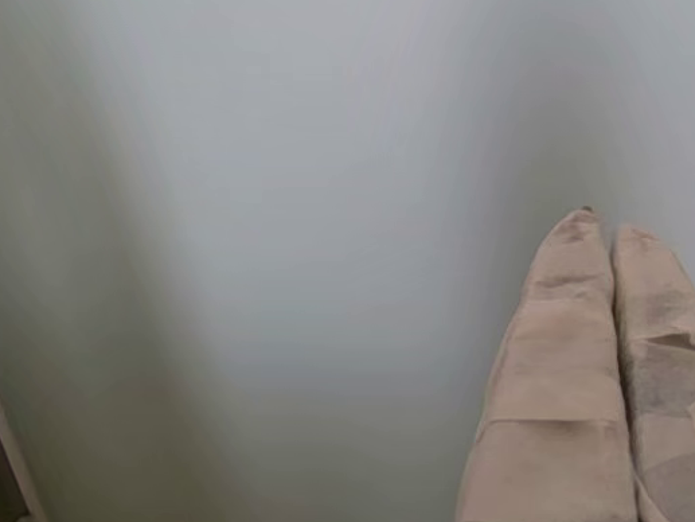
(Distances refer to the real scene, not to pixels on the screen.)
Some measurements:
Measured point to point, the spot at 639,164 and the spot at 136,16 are 37.8 cm apart.
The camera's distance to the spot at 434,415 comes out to 77.8 cm.
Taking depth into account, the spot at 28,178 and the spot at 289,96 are 21.7 cm apart.
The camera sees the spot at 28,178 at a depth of 72.3 cm.
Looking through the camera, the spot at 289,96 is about 65.7 cm away.
